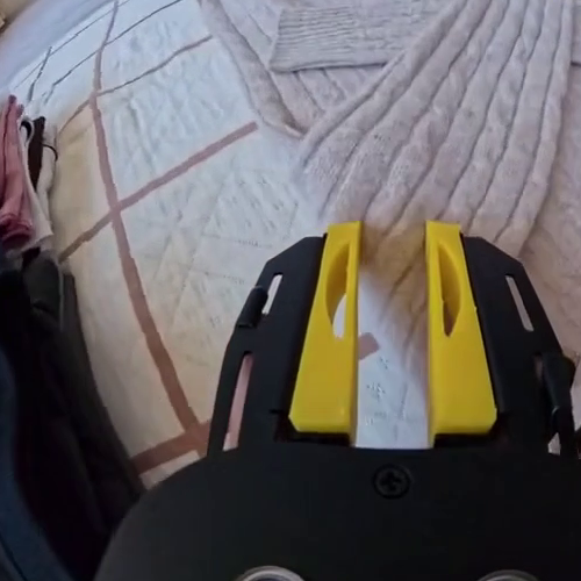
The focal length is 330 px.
| the spot at 156,413–the spot at 518,128 distance (centimetres) | 33.8 |
| farther of the spot at 220,349 and the spot at 309,37 | spot at 309,37 |
| camera depth of the spot at 156,413 (centimetres) | 23.0 |
| camera-to-spot at 517,400 distance (centimetres) | 6.0 |
| the spot at 133,36 range from camera (centimetres) | 41.9 |
| sensor-to-spot at 473,385 distance (centimetres) | 6.6 |
| the spot at 518,128 distance to camera (centimetres) | 17.6 |
| distance the spot at 220,349 to the spot at 473,385 (centimetres) | 18.6 |
